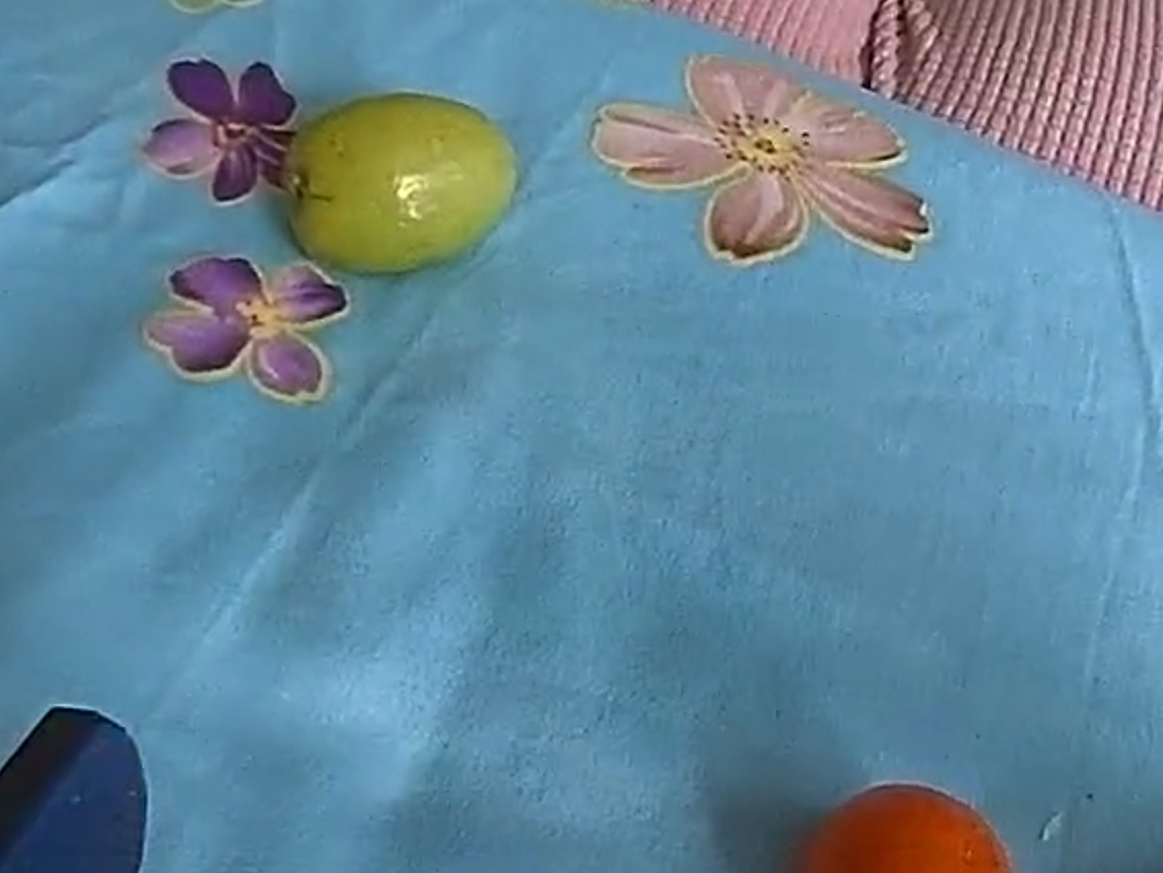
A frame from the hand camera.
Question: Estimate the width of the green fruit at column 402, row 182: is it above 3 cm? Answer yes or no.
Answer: yes

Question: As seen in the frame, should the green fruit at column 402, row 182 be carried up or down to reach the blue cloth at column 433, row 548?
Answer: down

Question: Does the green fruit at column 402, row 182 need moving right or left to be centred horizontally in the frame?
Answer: right

